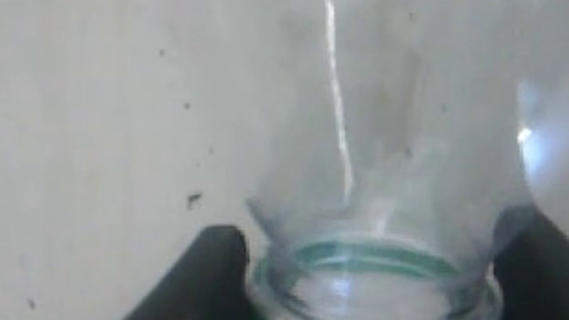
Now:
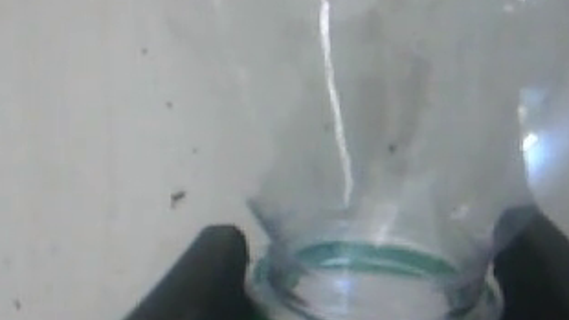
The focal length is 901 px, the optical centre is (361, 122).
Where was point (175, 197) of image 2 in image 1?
[191, 198]
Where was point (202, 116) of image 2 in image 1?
[217, 118]
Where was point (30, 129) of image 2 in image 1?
[45, 129]
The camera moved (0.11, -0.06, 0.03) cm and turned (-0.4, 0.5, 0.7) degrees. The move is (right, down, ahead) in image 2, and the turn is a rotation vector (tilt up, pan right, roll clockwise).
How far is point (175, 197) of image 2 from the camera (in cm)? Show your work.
Same point in image 1: (191, 198)
Lens distortion: small
With the camera's turn undone = (191, 198) rotated by (0.4, -0.5, -0.7) degrees = (184, 194)
Parallax in x = 184 - 175 = 9 px, too small to triangulate
Depth ≈ 15.3 cm
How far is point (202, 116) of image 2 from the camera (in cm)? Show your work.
Same point in image 1: (217, 118)
Lens distortion: small
With the camera's turn undone = (217, 118) rotated by (0.4, -0.5, -0.7) degrees = (209, 114)
Parallax in x = 209 - 202 = 7 px, too small to triangulate
Depth ≈ 14.8 cm
